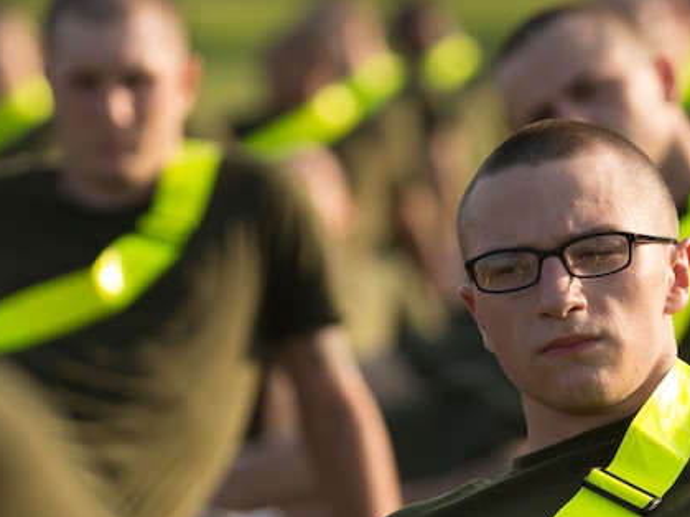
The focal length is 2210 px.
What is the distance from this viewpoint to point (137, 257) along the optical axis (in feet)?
20.2

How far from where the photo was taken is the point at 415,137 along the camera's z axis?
1297 centimetres

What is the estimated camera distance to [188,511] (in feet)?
20.5

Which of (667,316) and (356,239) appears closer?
(667,316)

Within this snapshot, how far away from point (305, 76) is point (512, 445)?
499cm

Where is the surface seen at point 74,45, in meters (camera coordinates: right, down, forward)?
(-0.77, -0.61, 6.29)

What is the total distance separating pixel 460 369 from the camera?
28.2 feet

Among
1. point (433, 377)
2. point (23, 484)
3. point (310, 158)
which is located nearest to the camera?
point (23, 484)

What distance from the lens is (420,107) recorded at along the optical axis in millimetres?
13251

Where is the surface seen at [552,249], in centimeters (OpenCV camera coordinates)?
(36, -2, 386)

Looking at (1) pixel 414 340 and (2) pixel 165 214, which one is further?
(1) pixel 414 340

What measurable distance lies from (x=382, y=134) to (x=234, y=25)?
28.9 meters

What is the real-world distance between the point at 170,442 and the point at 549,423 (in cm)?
250

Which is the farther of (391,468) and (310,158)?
(310,158)

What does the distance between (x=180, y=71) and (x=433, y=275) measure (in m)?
6.93

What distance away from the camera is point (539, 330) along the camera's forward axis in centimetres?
376

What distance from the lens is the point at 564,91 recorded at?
5.55 m

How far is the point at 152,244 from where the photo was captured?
6152mm

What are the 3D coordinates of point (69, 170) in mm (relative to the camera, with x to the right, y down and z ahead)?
(-791, -253, 6342)

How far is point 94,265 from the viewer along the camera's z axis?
6.18 meters

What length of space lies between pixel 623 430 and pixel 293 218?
99.8 inches

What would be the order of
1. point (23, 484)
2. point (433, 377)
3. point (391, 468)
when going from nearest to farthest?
point (23, 484) → point (391, 468) → point (433, 377)

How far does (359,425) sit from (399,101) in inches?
280
